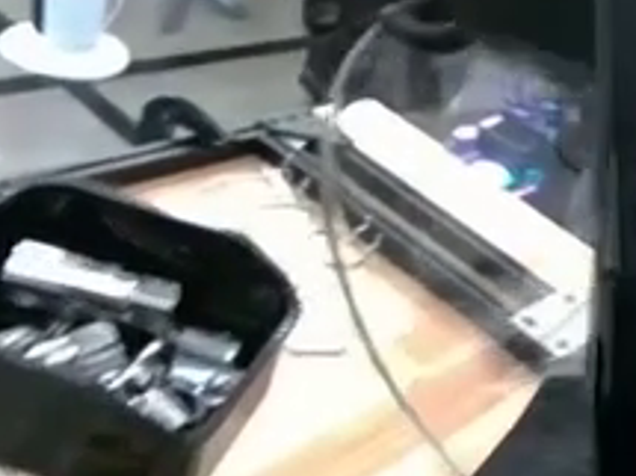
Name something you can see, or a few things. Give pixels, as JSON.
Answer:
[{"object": "straight stretch", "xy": [616, 456]}]

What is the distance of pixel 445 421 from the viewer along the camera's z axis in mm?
622

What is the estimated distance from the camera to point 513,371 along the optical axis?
0.676 meters

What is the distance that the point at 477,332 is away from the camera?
27.76 inches

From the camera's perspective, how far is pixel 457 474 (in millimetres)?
585

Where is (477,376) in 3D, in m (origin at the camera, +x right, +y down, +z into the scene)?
(0.112, 0.097, 0.663)

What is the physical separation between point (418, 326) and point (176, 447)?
0.419 metres

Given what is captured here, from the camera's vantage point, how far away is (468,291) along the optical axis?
72.2 centimetres

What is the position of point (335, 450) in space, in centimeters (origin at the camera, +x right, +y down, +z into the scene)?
(1.3, 12.8, 58.6)

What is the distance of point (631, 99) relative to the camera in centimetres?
9.5

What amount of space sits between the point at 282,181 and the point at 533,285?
0.222m

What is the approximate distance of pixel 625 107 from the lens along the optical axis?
96 millimetres

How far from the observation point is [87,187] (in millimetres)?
381
